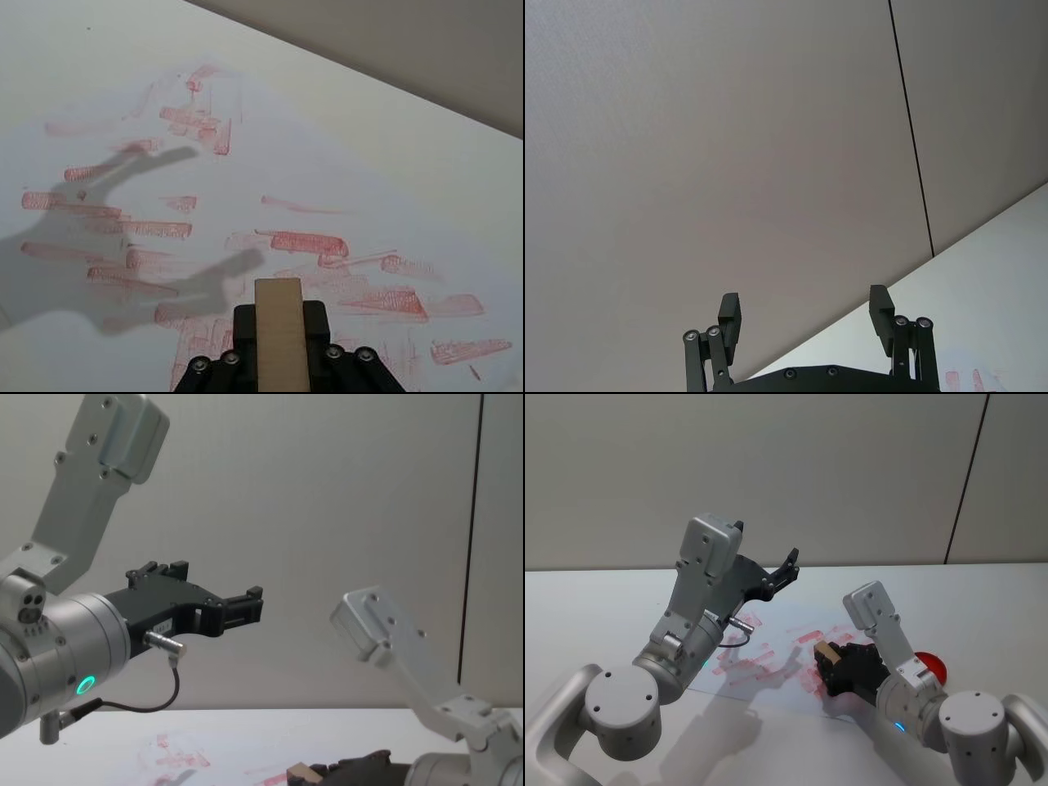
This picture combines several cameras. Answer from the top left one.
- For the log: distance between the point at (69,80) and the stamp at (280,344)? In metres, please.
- 0.261 metres
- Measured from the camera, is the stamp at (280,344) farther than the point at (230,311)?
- no
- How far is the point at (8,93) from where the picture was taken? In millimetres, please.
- 308 millimetres
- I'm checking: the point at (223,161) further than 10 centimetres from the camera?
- yes
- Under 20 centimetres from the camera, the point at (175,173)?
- no
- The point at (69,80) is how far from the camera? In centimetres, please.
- 32.3 centimetres
